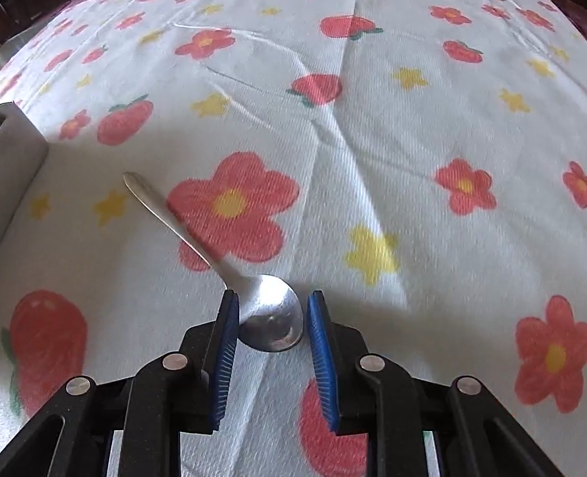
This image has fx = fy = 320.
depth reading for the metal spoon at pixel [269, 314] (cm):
12.5
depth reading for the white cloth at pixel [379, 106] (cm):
17.9
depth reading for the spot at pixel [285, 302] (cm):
12.7
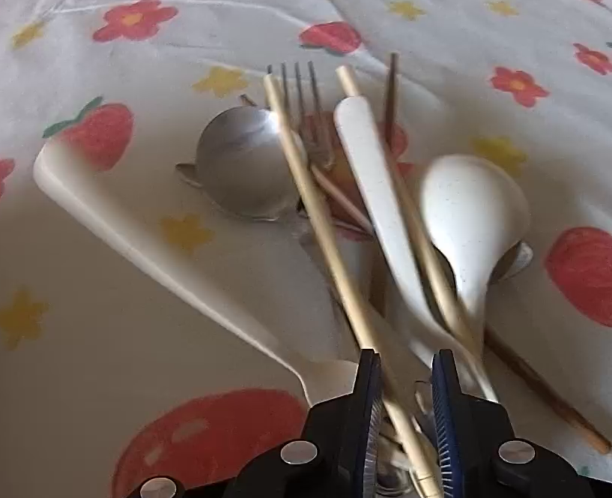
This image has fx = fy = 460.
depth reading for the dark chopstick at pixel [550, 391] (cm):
13.9
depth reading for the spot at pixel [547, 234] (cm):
17.8
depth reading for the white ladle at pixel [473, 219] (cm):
15.3
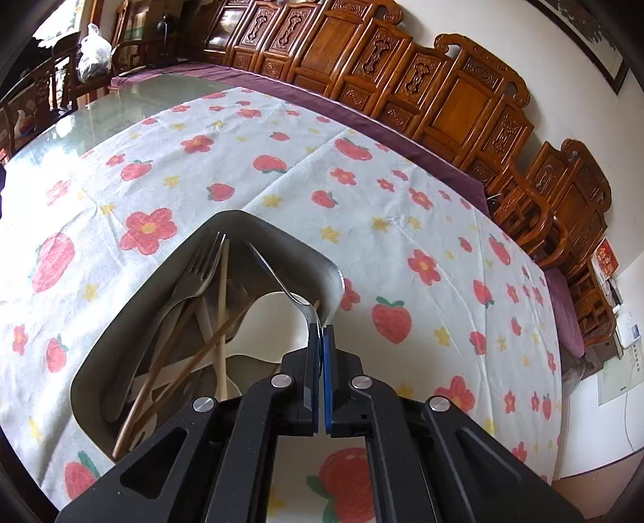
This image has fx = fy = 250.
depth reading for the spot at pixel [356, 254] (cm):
28.6
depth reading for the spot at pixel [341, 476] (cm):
15.0
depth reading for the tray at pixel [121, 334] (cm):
12.3
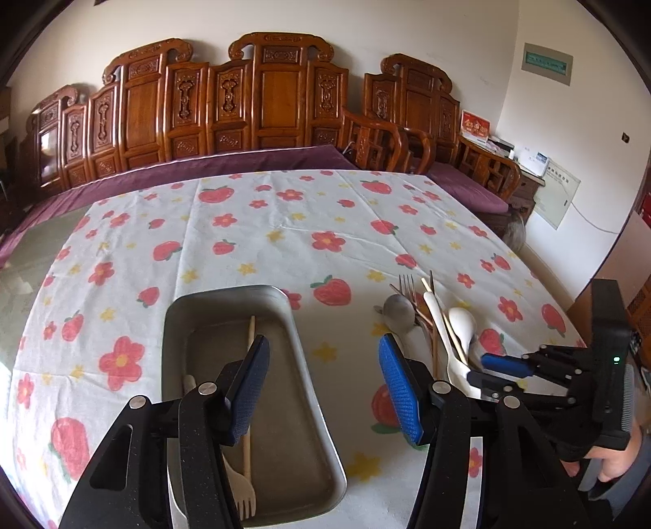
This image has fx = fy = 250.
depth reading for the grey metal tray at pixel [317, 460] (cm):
17.5
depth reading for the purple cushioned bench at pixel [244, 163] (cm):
90.8
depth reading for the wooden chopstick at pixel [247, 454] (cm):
16.9
